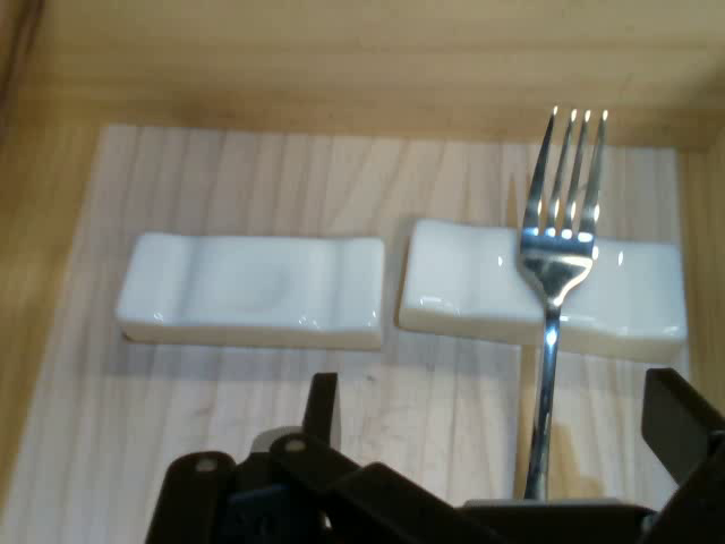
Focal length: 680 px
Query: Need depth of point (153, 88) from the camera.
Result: ~29.6 centimeters
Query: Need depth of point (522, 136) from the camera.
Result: ~30.1 centimeters
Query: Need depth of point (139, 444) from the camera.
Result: ~27.2 centimeters
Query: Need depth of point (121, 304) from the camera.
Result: ~27.3 centimeters
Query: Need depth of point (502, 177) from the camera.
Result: ~30.2 centimeters
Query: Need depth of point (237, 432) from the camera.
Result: ~27.0 centimeters
